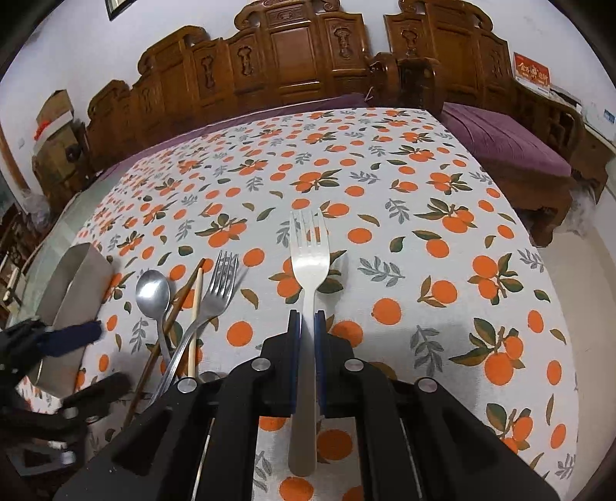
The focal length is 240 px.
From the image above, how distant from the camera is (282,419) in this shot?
12.5cm

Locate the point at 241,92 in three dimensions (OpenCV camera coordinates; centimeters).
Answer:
(-33.1, -85.0, 95.1)

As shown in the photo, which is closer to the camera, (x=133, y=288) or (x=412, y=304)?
(x=412, y=304)

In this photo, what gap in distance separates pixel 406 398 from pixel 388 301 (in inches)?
4.08

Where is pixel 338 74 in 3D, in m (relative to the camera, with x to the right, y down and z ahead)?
(0.150, -0.857, 0.846)

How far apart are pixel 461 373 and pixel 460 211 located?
6.49 inches

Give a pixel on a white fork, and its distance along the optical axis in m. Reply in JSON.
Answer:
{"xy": [308, 263], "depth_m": 0.153}

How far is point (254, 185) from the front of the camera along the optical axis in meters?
0.296

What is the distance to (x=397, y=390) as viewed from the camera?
0.229ft

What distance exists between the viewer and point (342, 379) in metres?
0.075

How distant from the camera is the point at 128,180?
1.597 ft

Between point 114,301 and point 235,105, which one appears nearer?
point 114,301

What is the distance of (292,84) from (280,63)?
13.7 centimetres

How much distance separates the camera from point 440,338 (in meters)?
0.138

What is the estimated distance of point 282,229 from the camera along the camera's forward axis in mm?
232

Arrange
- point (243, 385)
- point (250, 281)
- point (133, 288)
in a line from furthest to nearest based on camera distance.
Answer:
point (133, 288) → point (250, 281) → point (243, 385)

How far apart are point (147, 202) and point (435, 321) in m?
0.455

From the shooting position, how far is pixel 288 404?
0.214 feet
